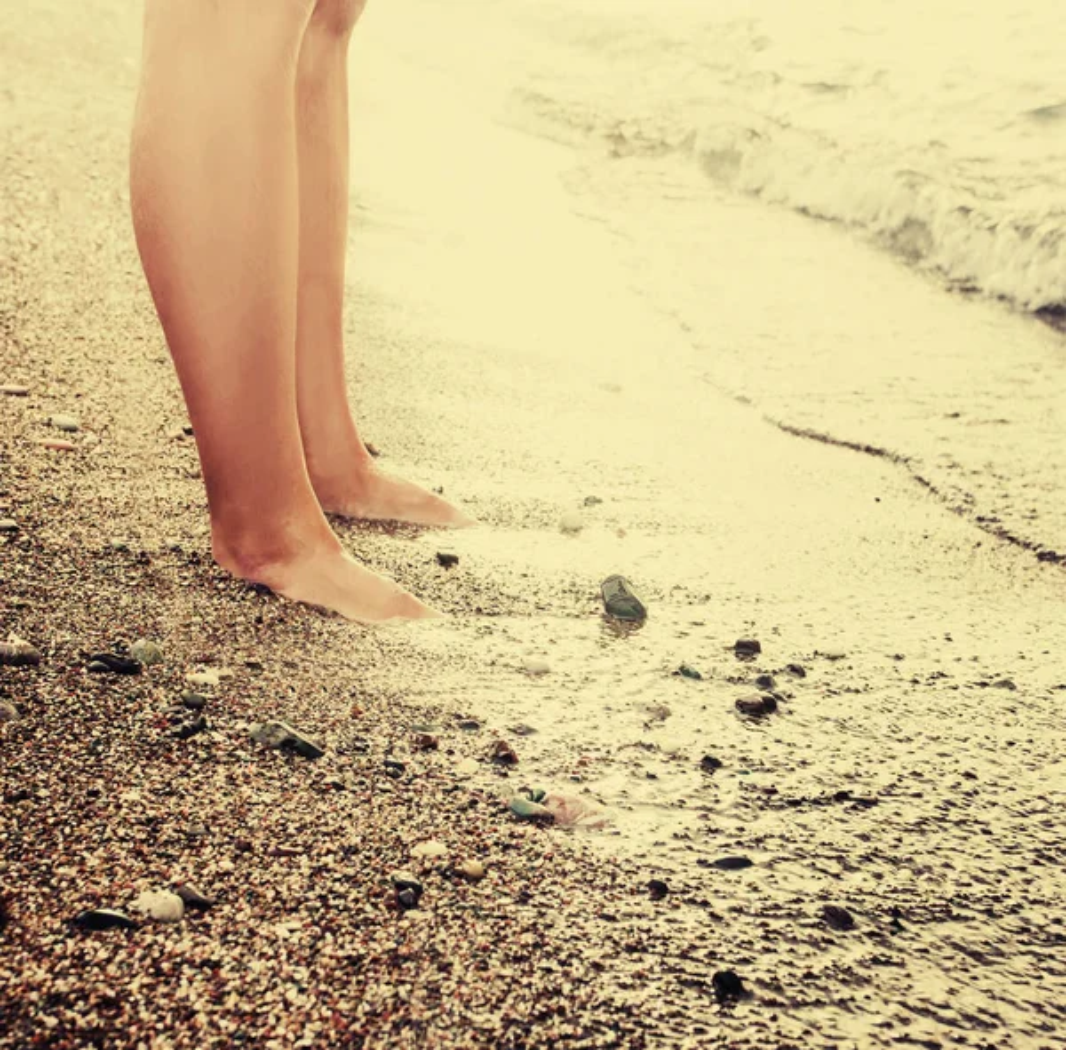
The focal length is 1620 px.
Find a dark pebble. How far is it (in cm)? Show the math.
Position in the image: (103, 919)
Edge pixels: (71, 919), (135, 922)
Span in the image = √((135 − 71)² + (922 − 919)²) = 64 px
True span ≈ 4.7 cm
Depth = focal length × true span / span in the image = 1620 × 4.7 / 64 = 119.0 cm
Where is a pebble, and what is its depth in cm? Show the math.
Position in the image: (285, 738)
Edge pixels: (253, 727), (324, 752)
Span in the image = √((324 − 253)² + (752 − 727)²) = 75 px
True span ≈ 6.7 cm
Depth = focal length × true span / span in the image = 1620 × 6.7 / 75 = 144.7 cm
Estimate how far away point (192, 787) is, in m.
1.35
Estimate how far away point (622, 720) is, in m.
1.64
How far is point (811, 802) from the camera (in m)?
1.51
